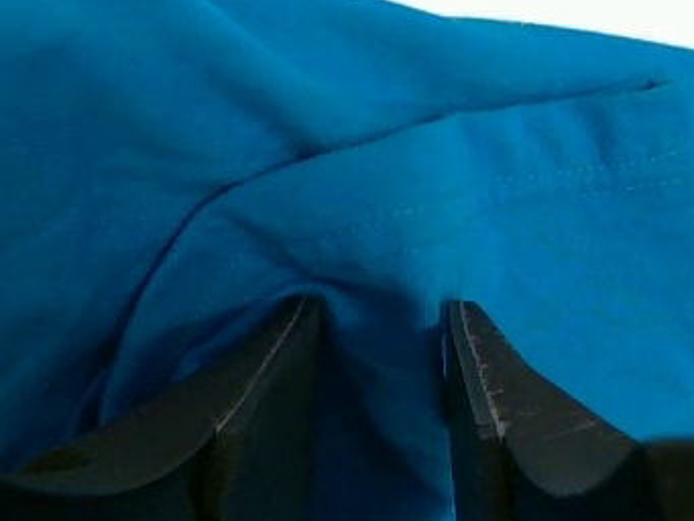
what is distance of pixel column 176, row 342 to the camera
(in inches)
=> ~5.3 inches
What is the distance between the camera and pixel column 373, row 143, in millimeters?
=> ~138 millimeters
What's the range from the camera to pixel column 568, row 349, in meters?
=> ~0.169 meters
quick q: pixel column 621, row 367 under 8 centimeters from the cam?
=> no
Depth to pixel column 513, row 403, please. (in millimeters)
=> ~92 millimeters
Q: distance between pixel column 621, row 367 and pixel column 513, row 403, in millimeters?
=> ~93 millimeters
